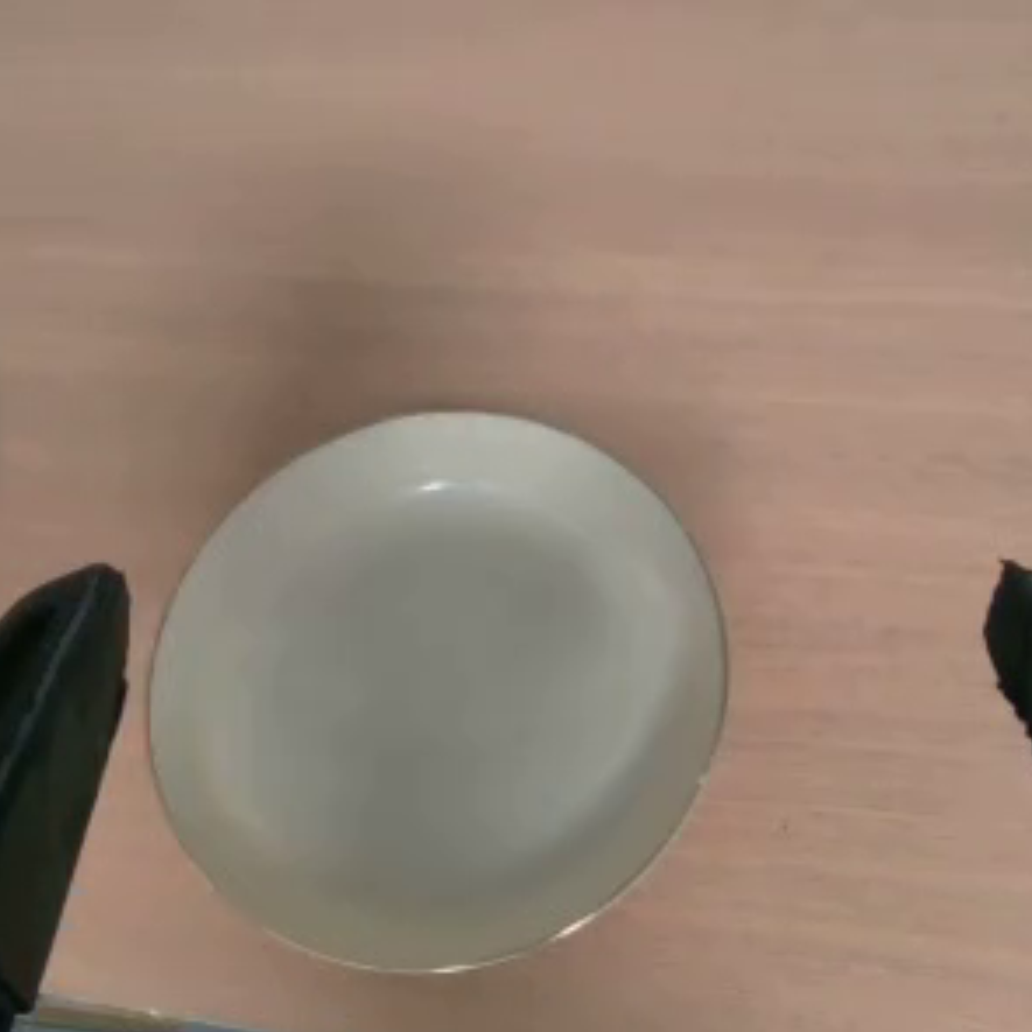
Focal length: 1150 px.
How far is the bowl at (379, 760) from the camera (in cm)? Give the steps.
Real size ≈ 15.1 cm
Endpoints: (247, 915), (624, 474)
Size in pixels = sqrt((624 - 247)^2 + (915 - 474)^2) = 580 px
Distance = focal length * real size / size in pixels = 1150 * 15.1 / 580 = 29.9 cm
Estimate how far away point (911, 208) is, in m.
0.350
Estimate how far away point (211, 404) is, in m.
0.375
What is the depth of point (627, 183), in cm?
37.5
